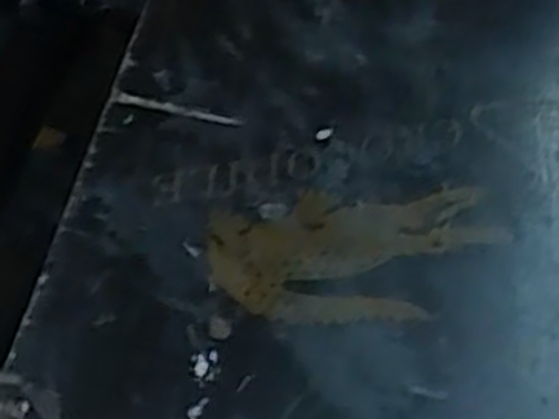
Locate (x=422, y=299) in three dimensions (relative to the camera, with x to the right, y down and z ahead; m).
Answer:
(0.048, 0.030, 0.331)

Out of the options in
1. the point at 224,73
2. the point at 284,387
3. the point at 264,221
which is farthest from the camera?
the point at 224,73

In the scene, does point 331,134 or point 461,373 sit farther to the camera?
point 331,134

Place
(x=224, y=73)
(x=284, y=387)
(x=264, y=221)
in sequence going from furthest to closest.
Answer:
(x=224, y=73) → (x=264, y=221) → (x=284, y=387)

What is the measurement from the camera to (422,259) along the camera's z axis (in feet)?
1.11

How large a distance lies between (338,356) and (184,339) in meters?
0.05

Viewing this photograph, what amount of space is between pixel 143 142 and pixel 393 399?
127 millimetres

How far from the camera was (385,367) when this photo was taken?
312 mm

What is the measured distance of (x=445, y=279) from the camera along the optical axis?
1.107ft

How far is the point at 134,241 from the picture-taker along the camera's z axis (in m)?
0.33

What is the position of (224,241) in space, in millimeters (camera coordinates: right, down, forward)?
(-19, 11, 331)

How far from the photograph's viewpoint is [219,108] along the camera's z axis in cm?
36.4

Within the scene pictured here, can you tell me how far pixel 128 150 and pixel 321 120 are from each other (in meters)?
0.07

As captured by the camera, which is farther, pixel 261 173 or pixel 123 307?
pixel 261 173

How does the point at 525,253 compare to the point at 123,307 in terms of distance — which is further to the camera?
the point at 525,253

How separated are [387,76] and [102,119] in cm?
11.4

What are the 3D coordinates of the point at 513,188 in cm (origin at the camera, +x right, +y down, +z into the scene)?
(8.5, -0.8, 35.7)

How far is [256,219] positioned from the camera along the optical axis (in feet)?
1.11

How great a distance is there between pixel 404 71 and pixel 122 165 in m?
0.12

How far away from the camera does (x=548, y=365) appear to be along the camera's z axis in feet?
1.06

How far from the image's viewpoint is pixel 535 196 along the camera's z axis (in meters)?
0.36

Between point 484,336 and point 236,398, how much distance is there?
0.09m

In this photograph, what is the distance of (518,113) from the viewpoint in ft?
1.24
